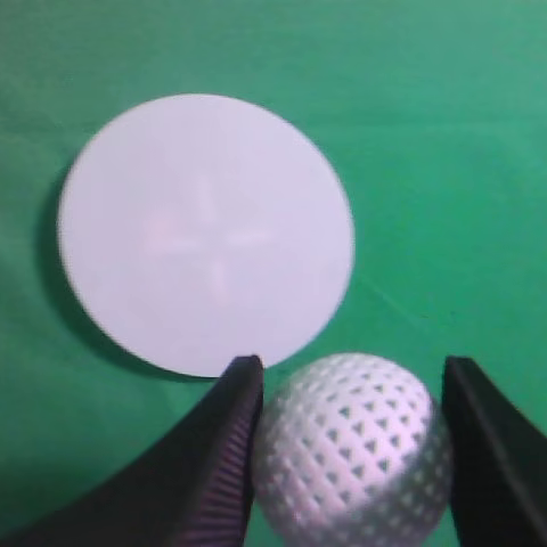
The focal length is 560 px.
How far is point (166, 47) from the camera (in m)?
0.240
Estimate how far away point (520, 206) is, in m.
0.240
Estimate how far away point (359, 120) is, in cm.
24.0
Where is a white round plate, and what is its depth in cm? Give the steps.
Location: (205, 227)
Opposite edges: (64, 262), (347, 205)
Size in the image = √((347 - 64)² + (262 - 205)²) = 289 px
Physical size ≈ 12.2 cm
Distance from the camera = focal length × physical size / size in the image = 560 × 12.2 / 289 = 23.6 cm
